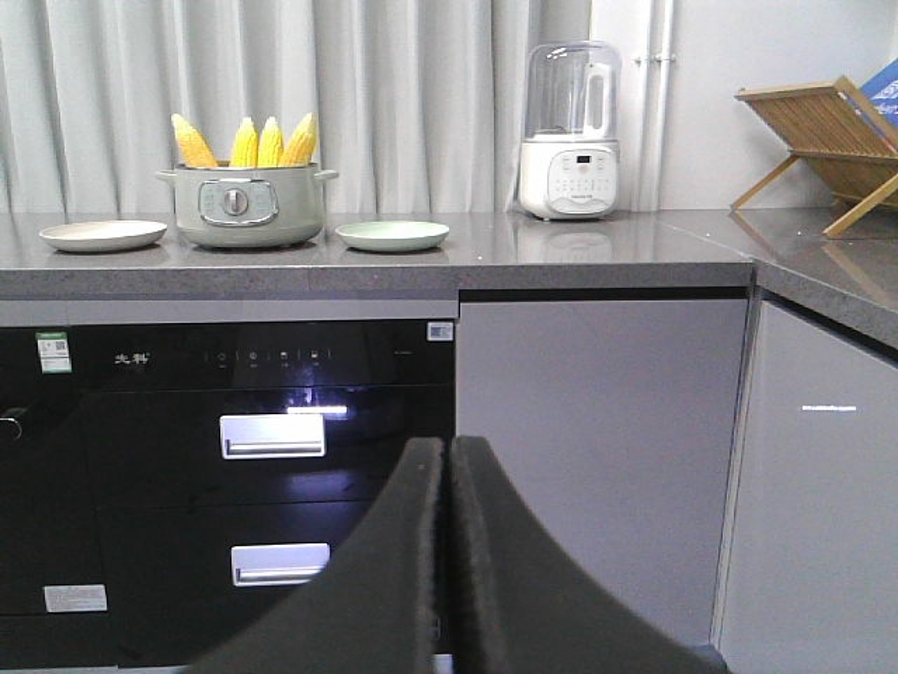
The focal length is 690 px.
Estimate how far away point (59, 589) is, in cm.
118.3
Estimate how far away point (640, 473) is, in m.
1.176
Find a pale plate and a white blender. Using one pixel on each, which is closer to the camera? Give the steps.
Pale plate: pixel (397, 242), depth ≈ 111.9 cm
White blender: pixel (568, 148), depth ≈ 144.0 cm
Depths: 111.9 < 144.0
Closer to the camera: pale plate
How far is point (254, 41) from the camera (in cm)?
155.0
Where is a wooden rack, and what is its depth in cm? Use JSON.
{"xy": [831, 127], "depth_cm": 133.4}
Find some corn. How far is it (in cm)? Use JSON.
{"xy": [194, 148], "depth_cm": 118.3}
